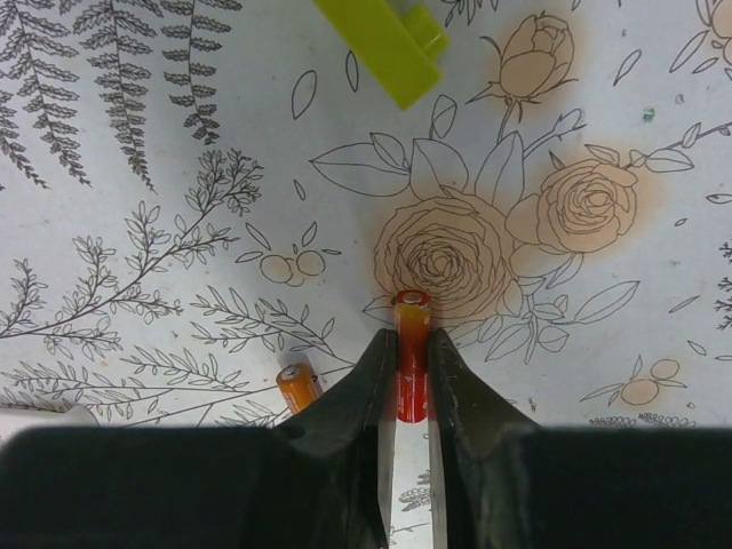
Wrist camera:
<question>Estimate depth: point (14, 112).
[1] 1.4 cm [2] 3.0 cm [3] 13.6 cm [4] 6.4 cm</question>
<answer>3</answer>
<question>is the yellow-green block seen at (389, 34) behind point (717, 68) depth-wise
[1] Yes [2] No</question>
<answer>2</answer>
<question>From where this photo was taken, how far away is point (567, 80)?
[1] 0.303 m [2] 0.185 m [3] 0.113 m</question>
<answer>3</answer>
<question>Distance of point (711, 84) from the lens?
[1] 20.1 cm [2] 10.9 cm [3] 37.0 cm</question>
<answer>2</answer>
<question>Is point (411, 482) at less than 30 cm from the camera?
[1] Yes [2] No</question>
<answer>1</answer>
